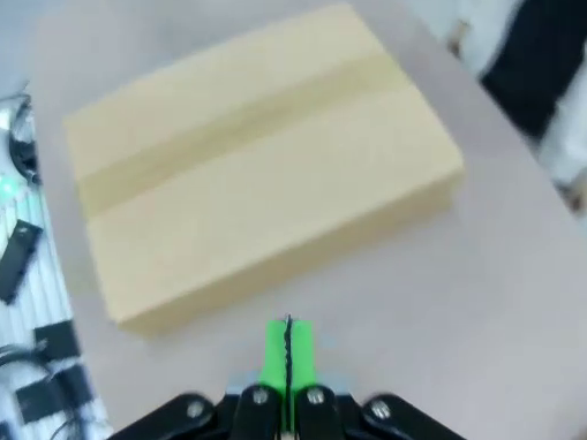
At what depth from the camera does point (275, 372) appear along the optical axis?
11.6 cm

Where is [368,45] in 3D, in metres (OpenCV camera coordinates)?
(0.081, -0.185, 0.413)

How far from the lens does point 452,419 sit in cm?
37.1

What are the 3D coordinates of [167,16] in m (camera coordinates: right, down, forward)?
(-0.201, -0.335, 0.605)

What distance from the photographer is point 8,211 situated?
2.166 feet

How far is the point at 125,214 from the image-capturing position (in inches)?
14.11

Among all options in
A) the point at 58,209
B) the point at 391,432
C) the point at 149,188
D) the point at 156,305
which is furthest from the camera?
the point at 58,209

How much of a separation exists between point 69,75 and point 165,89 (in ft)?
0.960

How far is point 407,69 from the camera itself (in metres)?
0.527

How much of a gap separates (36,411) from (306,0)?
2.544 ft

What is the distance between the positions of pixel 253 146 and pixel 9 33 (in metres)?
2.534

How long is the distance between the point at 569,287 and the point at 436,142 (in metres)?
0.244

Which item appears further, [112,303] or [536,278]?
[536,278]

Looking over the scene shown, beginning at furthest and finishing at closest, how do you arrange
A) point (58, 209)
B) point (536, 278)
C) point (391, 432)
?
point (58, 209) > point (536, 278) > point (391, 432)

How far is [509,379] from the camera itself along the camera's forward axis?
0.379m

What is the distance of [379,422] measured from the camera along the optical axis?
0.092 m

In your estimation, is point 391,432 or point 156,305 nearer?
point 391,432

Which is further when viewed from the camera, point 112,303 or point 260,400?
point 112,303

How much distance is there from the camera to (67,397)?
0.518 meters

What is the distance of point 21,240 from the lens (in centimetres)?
62.3

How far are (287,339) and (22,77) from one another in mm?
2287

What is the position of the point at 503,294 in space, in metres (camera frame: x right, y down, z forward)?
(0.230, 0.080, 0.412)

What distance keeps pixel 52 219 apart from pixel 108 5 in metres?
0.426
